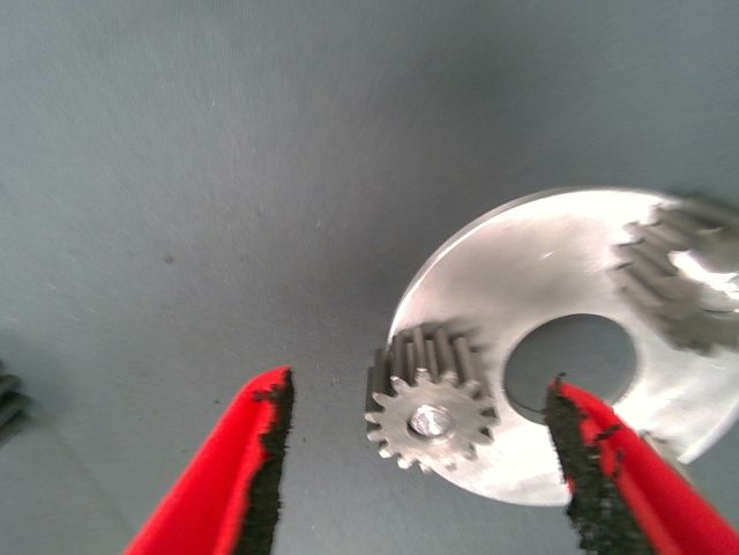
Work out how far the gear @ [430, 415] is from the camera's viewpoint. Give it in millimeters. A rough figure will do. Write numbers in words.
=> One hundred forty-two millimetres
Quick check: width of the gear @ [430, 415]? Give it in millimeters. A rough figure will do. Write numbers in words.
=> Thirty-eight millimetres
